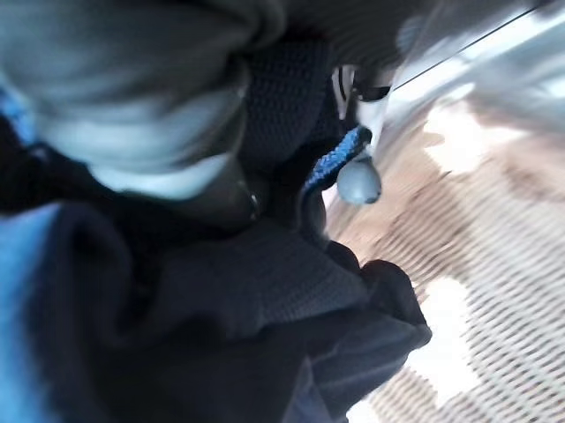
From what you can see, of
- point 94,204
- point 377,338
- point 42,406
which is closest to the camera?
point 42,406

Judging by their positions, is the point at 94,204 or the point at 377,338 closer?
the point at 94,204

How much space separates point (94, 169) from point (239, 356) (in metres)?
0.053

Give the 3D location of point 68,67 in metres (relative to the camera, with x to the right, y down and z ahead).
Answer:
(-0.030, -0.024, 0.042)

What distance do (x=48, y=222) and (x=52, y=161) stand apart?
0.020 meters

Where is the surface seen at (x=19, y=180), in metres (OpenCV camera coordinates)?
(-0.054, -0.010, 0.061)

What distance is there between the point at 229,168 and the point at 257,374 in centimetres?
4.8

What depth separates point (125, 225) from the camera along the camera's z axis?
0.211 ft

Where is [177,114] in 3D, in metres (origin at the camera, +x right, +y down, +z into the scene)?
(-0.017, -0.021, 0.053)

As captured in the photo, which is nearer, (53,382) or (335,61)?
(53,382)

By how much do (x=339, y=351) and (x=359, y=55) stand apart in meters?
0.087

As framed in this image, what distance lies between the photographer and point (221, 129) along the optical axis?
0.197ft

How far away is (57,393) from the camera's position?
4.2 cm

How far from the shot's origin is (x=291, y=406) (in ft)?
0.226

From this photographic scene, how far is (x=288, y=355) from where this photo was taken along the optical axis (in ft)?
0.222

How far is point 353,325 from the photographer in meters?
0.091

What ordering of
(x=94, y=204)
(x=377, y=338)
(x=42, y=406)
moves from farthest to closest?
(x=377, y=338) > (x=94, y=204) > (x=42, y=406)

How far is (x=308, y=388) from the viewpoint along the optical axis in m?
0.086

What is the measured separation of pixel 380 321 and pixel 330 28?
0.091 m

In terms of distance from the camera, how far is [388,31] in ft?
0.226

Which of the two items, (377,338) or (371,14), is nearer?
(371,14)

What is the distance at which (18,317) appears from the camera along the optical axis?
0.044 meters

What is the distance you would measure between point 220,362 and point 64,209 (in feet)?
0.143
